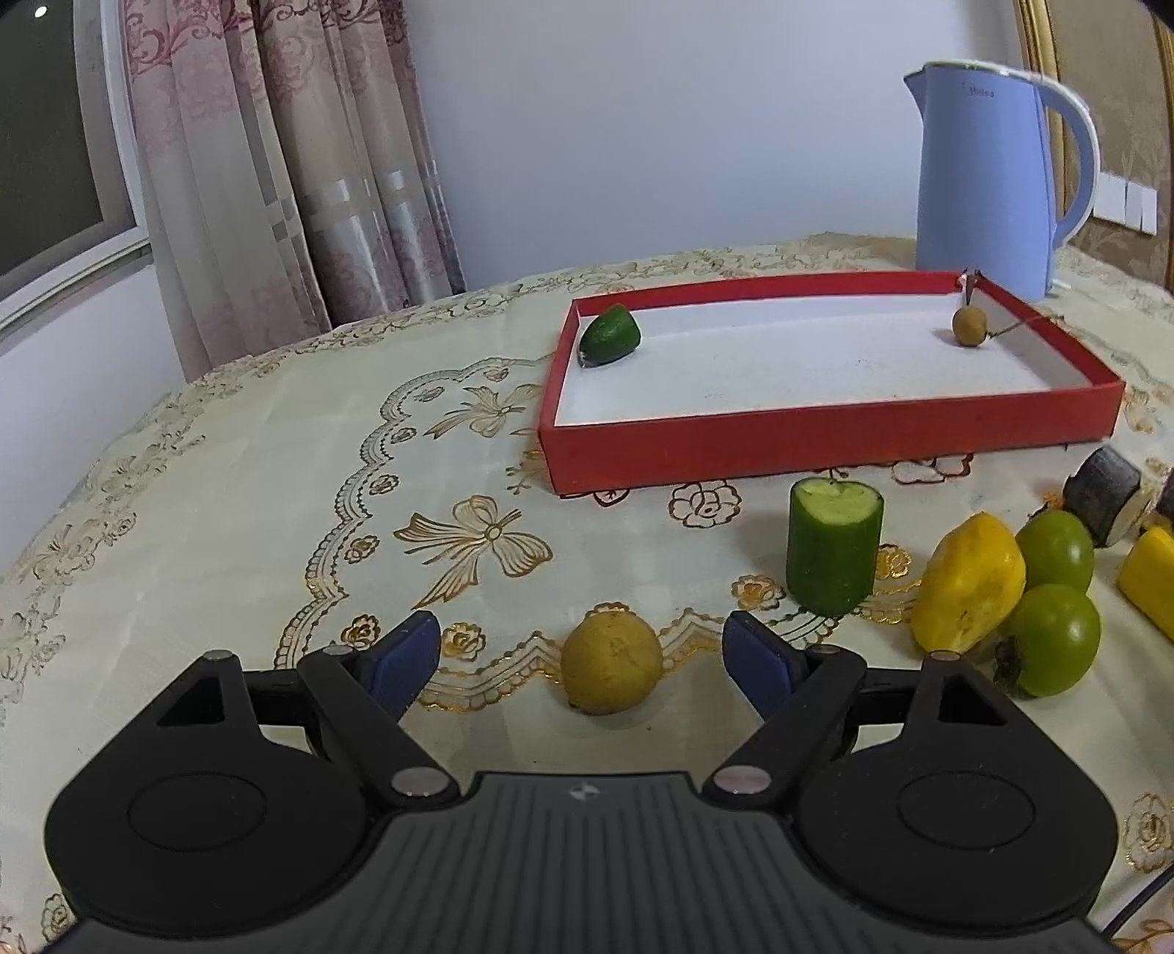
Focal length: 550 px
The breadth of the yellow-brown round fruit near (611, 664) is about 2.9cm.
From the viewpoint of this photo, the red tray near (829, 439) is 21.6cm away.
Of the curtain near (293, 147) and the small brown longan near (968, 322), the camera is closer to the small brown longan.
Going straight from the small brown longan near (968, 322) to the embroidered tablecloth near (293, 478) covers 44.7cm.
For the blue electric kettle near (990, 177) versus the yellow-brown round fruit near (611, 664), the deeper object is the blue electric kettle.
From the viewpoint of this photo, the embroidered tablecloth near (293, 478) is 30.7cm away.
